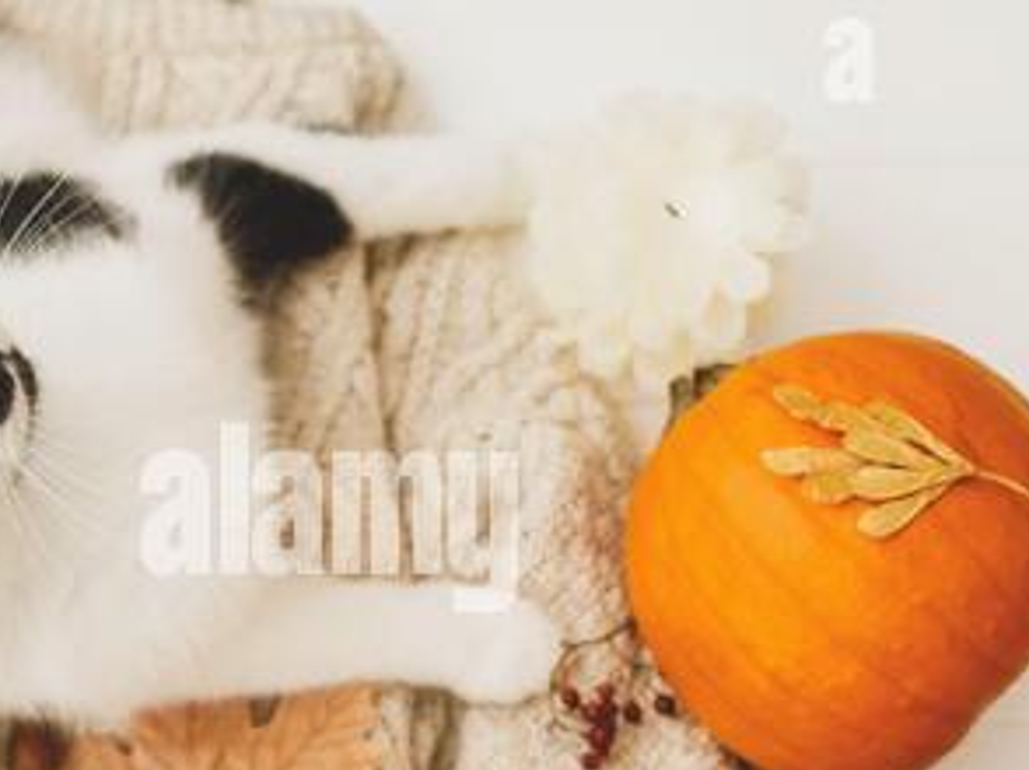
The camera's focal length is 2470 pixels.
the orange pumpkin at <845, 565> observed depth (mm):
739
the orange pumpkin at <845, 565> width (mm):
138
